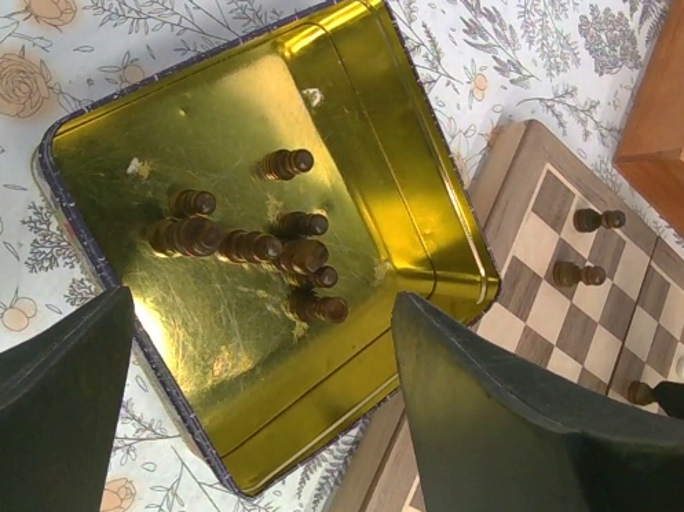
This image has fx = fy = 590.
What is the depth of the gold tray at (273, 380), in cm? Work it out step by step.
Physical size ≈ 17.7 cm
Edges: (198, 61), (363, 414)
Size in pixels = √((363 − 198)² + (414 − 61)²) = 390 px
Depth = focal length × physical size / size in pixels = 590 × 17.7 / 390 = 26.8 cm
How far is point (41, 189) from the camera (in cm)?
25.2
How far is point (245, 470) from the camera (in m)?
0.26
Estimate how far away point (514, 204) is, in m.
0.35
